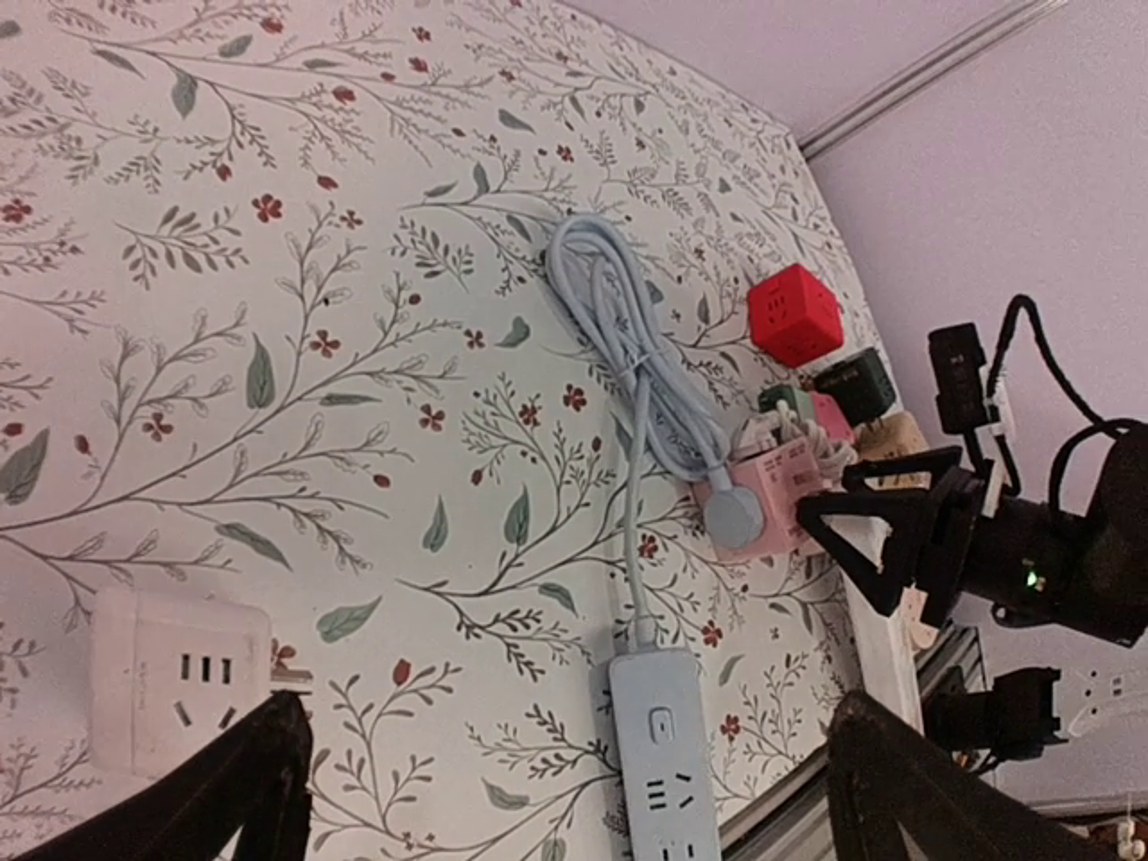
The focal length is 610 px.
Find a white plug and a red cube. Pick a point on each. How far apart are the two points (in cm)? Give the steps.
White plug: at (182, 668), depth ≈ 14.3 cm
Red cube: at (795, 314), depth ≈ 46.3 cm
Gap in the image plane ≈ 33.4 cm
Depth gap = 46.3 − 14.3 = 32.0 cm
Total distance = √(gap in the image plane² + depth gap²) = √(33.4² + 32.0²) = 46.3 cm
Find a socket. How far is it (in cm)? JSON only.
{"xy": [655, 691], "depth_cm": 28.8}
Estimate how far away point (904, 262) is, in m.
0.742
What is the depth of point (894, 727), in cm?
7.7
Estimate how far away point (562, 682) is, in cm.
28.5
